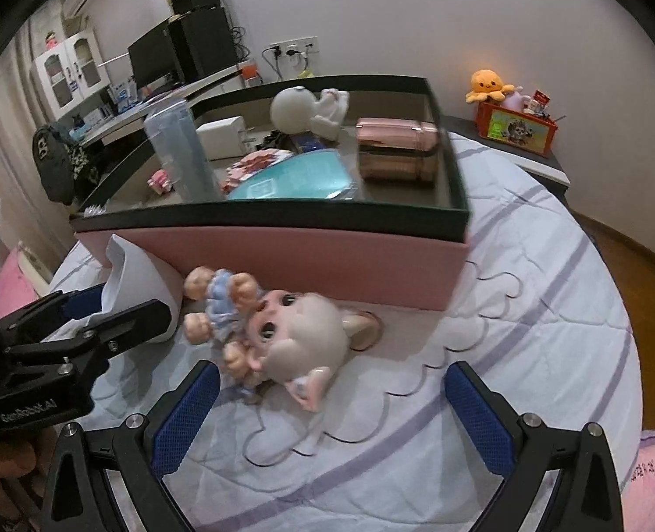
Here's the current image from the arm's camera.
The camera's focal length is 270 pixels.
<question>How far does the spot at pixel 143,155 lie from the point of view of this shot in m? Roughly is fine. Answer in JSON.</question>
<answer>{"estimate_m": 0.22}</answer>
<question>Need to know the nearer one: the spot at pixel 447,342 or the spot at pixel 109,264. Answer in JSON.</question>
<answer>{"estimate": "spot at pixel 447,342"}</answer>
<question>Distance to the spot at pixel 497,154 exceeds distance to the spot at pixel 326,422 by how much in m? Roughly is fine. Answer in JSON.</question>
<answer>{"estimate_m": 0.11}</answer>
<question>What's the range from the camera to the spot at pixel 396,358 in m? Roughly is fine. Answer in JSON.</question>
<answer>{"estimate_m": 0.11}</answer>
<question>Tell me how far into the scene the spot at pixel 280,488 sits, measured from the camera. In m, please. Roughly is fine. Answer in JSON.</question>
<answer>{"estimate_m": 0.08}</answer>
